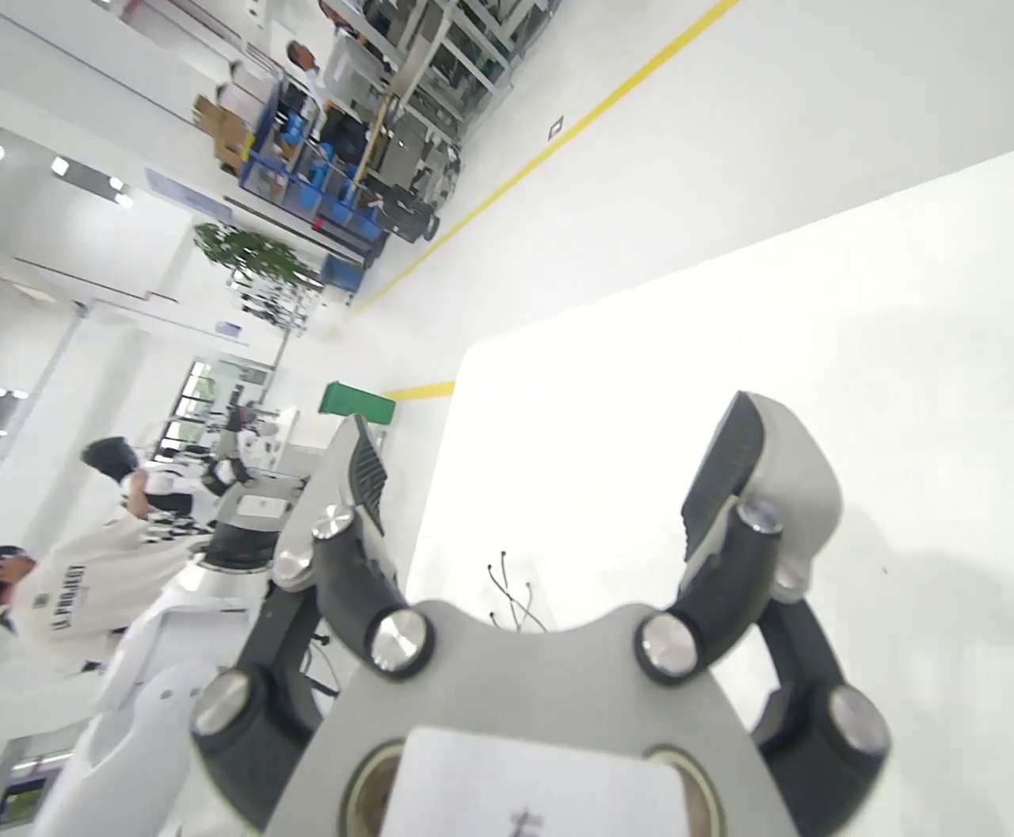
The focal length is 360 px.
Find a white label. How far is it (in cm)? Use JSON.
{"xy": [459, 783], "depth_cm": 4.3}
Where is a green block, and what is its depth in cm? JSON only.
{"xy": [339, 399], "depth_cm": 252.9}
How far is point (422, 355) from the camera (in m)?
2.695
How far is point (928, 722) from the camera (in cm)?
17.6
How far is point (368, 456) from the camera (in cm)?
10.6
